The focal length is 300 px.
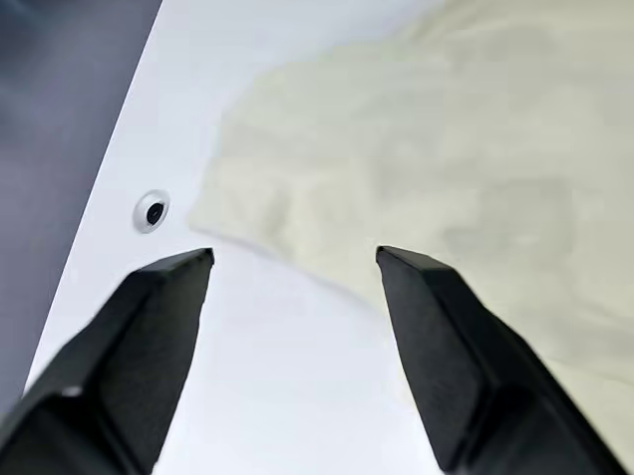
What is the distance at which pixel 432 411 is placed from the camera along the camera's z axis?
0.215ft

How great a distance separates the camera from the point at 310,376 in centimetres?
23.2

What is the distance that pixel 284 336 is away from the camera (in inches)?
10.05

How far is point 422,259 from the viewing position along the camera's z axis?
0.084 m

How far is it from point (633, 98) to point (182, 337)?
1.007 feet

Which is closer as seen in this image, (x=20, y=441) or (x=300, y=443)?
(x=20, y=441)

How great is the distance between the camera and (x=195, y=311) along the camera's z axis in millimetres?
89

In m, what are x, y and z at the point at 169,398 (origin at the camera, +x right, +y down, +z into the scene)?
(-0.035, 0.039, 0.070)

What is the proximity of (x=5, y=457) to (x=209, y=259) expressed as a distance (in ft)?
0.221

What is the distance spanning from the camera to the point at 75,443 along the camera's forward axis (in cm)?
4.9

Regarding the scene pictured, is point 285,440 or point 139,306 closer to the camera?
point 139,306

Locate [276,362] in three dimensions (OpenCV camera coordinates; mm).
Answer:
(-34, 106, 250)

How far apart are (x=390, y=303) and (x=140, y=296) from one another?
2.68 inches

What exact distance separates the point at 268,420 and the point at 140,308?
21.7 cm

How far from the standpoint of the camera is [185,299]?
0.081 metres

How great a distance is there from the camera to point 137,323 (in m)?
0.059

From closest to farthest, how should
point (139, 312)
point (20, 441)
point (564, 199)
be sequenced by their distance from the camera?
point (20, 441)
point (139, 312)
point (564, 199)

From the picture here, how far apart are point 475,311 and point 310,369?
19.9 cm

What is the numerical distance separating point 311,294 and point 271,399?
0.091 m

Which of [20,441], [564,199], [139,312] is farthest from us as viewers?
[564,199]

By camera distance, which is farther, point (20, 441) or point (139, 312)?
point (139, 312)

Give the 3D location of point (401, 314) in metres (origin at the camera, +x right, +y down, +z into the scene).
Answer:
(0.023, 0.021, 0.083)

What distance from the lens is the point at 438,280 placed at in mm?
68
